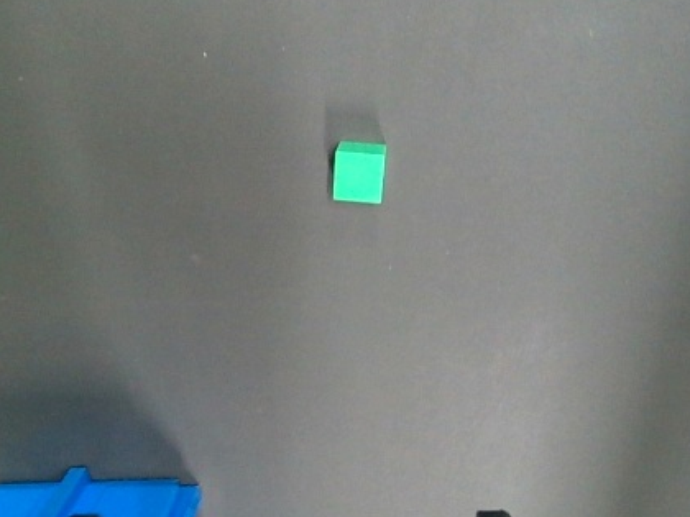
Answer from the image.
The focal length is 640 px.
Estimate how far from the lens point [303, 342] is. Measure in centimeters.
55.0 cm

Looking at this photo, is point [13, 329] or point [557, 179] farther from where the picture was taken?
Point [13, 329]

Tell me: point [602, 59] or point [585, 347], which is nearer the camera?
Point [602, 59]

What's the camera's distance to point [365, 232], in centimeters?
50.8 cm

